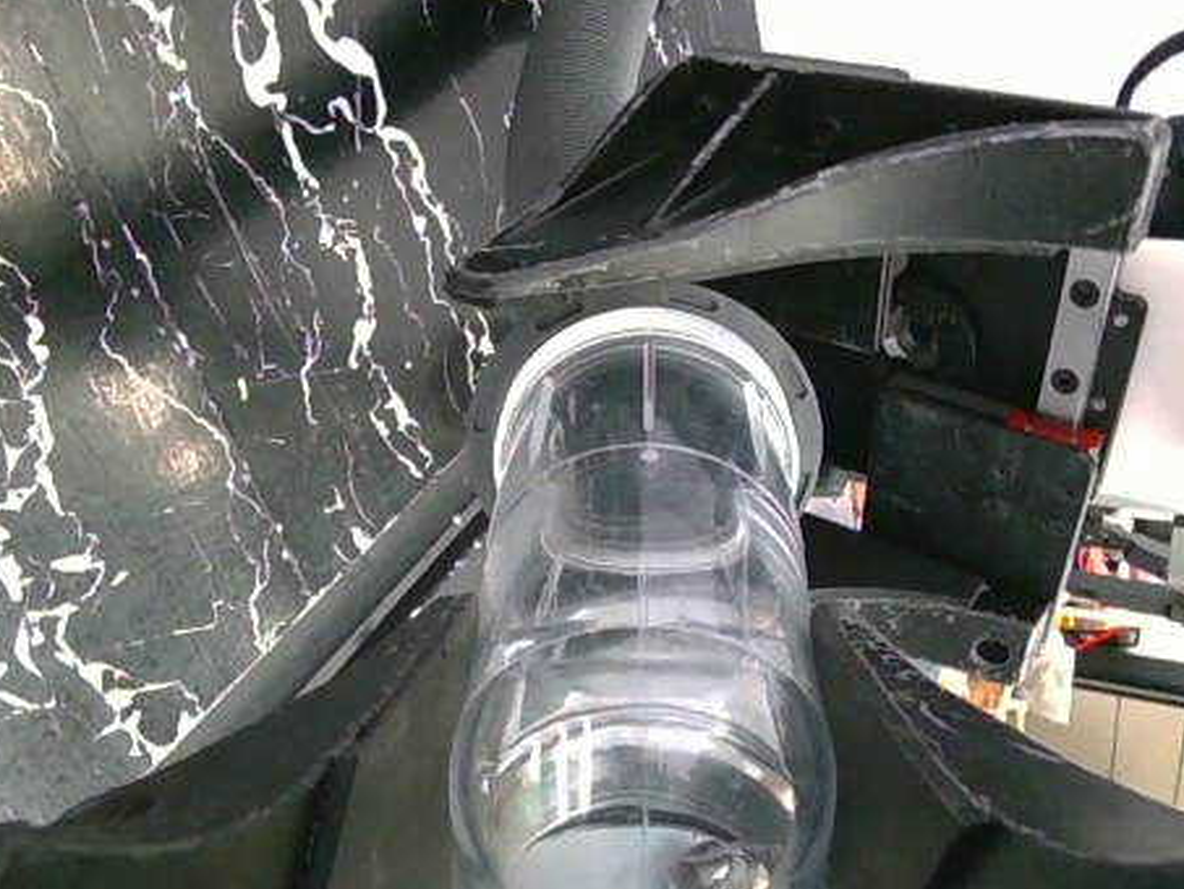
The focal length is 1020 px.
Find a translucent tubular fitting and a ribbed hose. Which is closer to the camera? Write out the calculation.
Translucent tubular fitting: at (639, 759), depth ≈ 10.6 cm
Ribbed hose: at (581, 71), depth ≈ 45.1 cm
Compare the depths: 10.6 < 45.1
Closer to the camera: translucent tubular fitting
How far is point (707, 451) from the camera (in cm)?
14.9
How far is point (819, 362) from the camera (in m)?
0.26
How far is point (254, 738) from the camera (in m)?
0.09
